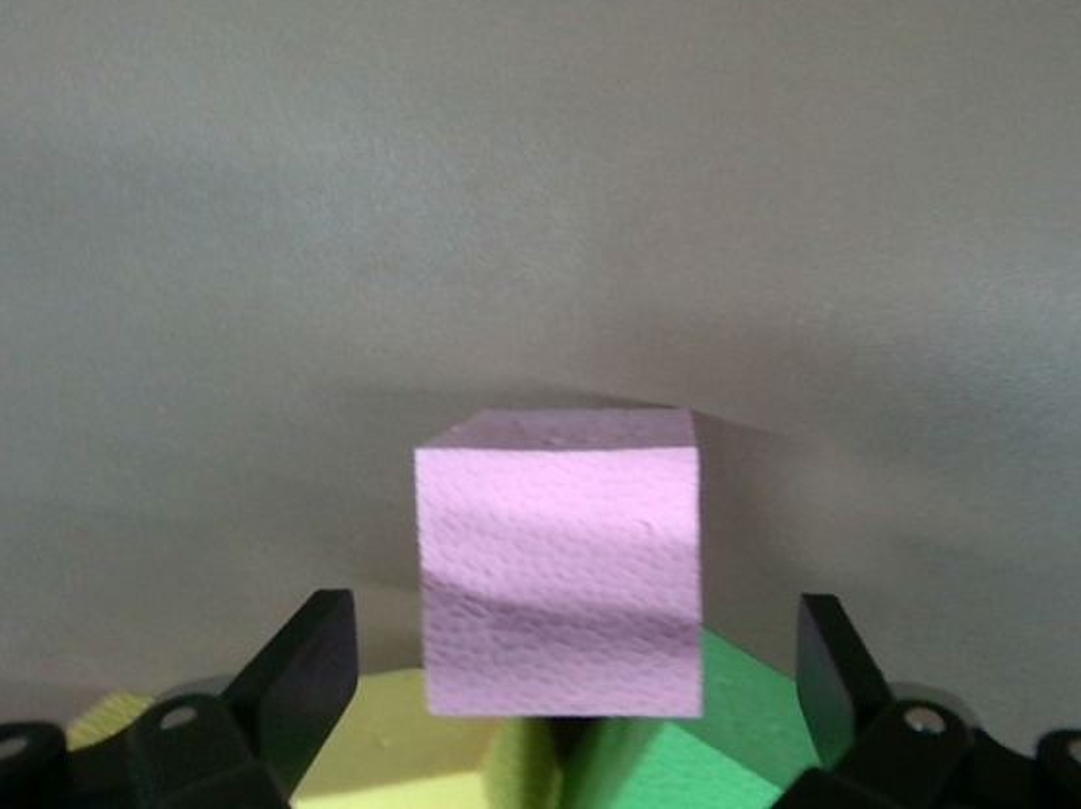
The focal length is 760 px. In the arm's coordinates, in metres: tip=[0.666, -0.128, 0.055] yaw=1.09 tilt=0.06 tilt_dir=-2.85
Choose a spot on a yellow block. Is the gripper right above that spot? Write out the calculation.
Yellow block: at (391, 755)
Where the gripper would land: (576, 635)
Gap right in the image ≈ -0.049 m
Gap up in the image ≈ -0.037 m
Image right, in the arm's axes = (cos(yaw), sin(yaw)) = (cos(1.09), sin(1.09)) = (0.462, 0.887)
Image up, in the arm's axes = (-sin(yaw), cos(yaw)) = (-0.887, 0.462)
Move = gap right * image right + gap up * image up = -0.049 * (0.462, 0.887) + (-0.037) * (-0.887, 0.462) = (0.010, -0.061) m
Goal = tip + move = (0.666, -0.128) + (0.010, -0.061) = (0.676, -0.189) m
Length of the move = sqrt(0.010^2 + (-0.061)^2) = 0.062 m
Lined up (within 0.02 m)? 0.062 >= 0.02, so no
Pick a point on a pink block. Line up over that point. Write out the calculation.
Pink block: at (559, 517)
Where the gripper would land: (576, 635)
Gap right in the image ≈ -0.003 m
Gap up in the image ≈ 0.027 m
Image right, in the arm's axes = (cos(yaw), sin(yaw)) = (cos(1.09), sin(1.09)) = (0.462, 0.887)
Image up, in the arm's axes = (-sin(yaw), cos(yaw)) = (-0.887, 0.462)
Move = gap right * image right + gap up * image up = -0.003 * (0.462, 0.887) + 0.027 * (-0.887, 0.462) = (-0.025, 0.010) m
Goal = tip + move = (0.666, -0.128) + (-0.025, 0.010) = (0.641, -0.118) m
Length of the move = sqrt((-0.025)^2 + 0.010^2) = 0.027 m
Lined up to begin with (within 0.02 m)? 0.027 >= 0.02, so no
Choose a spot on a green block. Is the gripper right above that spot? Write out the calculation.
Green block: at (730, 759)
Where the gripper would land: (576, 635)
Gap right in the image ≈ 0.033 m
Gap up in the image ≈ -0.028 m
Image right, in the arm's axes = (cos(yaw), sin(yaw)) = (cos(1.09), sin(1.09)) = (0.462, 0.887)
Image up, in the arm's axes = (-sin(yaw), cos(yaw)) = (-0.887, 0.462)
Move = gap right * image right + gap up * image up = 0.033 * (0.462, 0.887) + (-0.028) * (-0.887, 0.462) = (0.040, 0.016) m
Goal = tip + move = (0.666, -0.128) + (0.040, 0.016) = (0.706, -0.112) m
Length of the move = sqrt(0.040^2 + 0.016^2) = 0.043 m
Lined up (within 0.02 m)? 0.043 >= 0.02, so no
